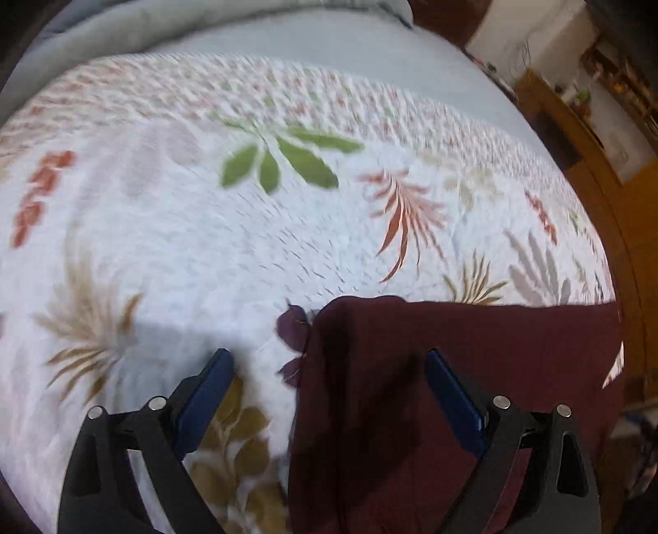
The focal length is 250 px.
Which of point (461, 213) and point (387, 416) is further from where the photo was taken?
point (461, 213)

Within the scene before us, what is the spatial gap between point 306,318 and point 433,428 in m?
0.092

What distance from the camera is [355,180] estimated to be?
188 mm

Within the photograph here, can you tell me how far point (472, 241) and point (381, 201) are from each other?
0.094 metres

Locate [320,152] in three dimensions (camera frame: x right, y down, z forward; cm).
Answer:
(-0.6, -10.5, 19.0)

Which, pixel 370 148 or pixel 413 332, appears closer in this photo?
pixel 413 332

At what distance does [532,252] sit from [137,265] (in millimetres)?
368

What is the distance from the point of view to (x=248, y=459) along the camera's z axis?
9.2cm

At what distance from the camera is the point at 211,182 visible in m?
0.144

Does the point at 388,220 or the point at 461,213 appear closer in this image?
the point at 388,220

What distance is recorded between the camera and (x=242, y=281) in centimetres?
12.7

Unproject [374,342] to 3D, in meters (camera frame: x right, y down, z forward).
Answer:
(0.023, 0.031, 0.121)

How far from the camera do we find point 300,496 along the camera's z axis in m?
0.088

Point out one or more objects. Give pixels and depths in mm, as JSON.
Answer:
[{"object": "pants", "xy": [390, 383], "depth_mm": 114}, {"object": "quilt", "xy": [205, 246], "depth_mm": 127}]

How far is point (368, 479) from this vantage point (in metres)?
0.094

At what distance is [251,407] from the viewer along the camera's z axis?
0.340ft

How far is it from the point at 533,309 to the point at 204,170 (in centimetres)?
28.5

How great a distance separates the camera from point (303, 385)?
11.4 centimetres
